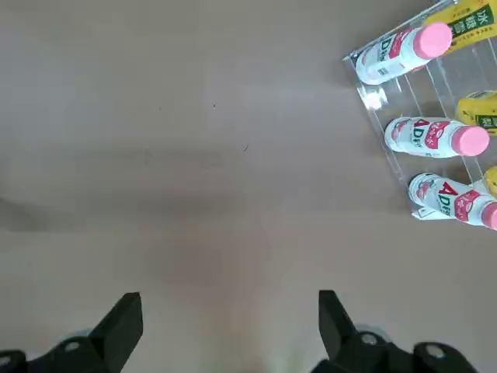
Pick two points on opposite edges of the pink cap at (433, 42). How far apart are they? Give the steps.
Actual span ≈ 3.8 cm
Opposite edges: (428, 26), (438, 56)
Span in pixels = √((438 - 428)² + (56 - 26)²) = 32 px
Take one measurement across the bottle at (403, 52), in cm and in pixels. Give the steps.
Actual span ≈ 5.4 cm
Opposite edges: (396, 34), (411, 69)
Span in pixels = √((411 - 396)² + (69 - 34)²) = 38 px
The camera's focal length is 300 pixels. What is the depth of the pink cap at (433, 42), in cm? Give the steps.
Distance from the camera = focal length · actual span / span in pixels = 300 · 3.8 / 32 = 35.6 cm
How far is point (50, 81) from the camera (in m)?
0.556
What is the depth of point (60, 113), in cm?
56.8
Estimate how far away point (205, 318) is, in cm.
66.5
